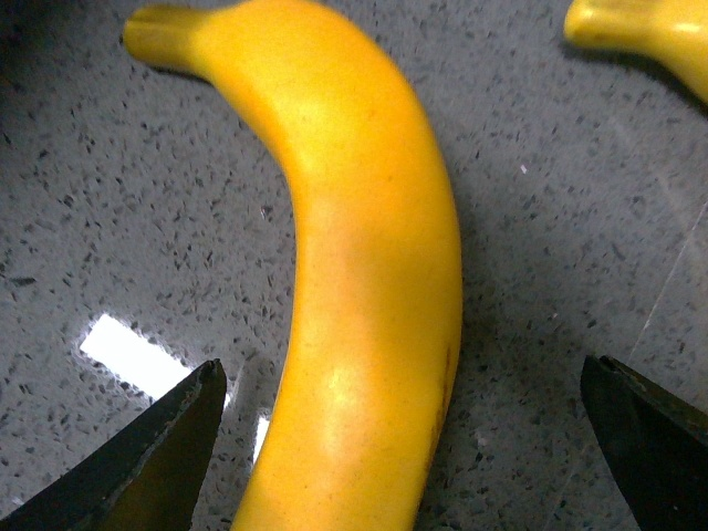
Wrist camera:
What left/right and up/down correction puts the yellow banana located at (662, 30) dead ahead of the jaws? (Unit: centimetres) Format: JSON Use signs: + is right and up.
=> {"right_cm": 7.8, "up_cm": 6.7}
Robot, how far forward along the approach axis is the yellow banana located at (662, 30) from your fingertips? (Unit: centimetres) Format: JSON
=> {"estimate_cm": 6.4}
